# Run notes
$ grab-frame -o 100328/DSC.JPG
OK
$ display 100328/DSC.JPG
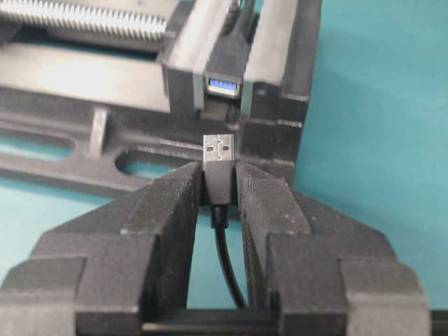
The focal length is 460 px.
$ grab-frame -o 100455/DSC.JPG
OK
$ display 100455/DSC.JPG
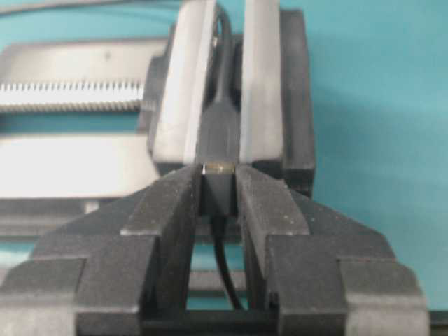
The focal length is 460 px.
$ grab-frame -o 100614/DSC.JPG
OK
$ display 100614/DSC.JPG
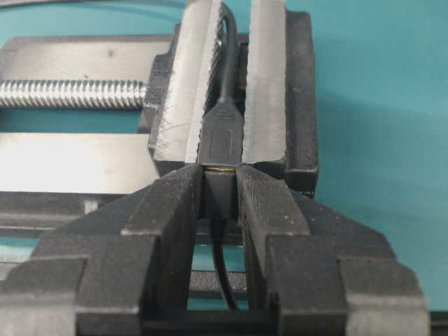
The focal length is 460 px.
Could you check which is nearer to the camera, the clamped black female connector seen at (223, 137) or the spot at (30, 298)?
spot at (30, 298)
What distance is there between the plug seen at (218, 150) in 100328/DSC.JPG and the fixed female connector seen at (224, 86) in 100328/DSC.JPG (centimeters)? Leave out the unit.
5.3
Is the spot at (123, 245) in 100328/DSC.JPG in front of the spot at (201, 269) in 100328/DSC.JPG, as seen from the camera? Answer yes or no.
Yes.
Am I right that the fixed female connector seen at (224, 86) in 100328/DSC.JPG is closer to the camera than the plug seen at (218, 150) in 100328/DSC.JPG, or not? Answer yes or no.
No.
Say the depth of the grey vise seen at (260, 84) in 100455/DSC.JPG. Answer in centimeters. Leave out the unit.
20.5
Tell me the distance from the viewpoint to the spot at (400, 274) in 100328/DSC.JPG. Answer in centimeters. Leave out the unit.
7.4
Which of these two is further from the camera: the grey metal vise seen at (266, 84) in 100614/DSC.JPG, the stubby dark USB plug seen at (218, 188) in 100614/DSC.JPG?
grey metal vise
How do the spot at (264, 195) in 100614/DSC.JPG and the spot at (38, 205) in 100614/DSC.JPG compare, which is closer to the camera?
spot at (264, 195) in 100614/DSC.JPG
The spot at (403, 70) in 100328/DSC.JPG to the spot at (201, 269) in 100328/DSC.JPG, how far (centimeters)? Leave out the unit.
20.7
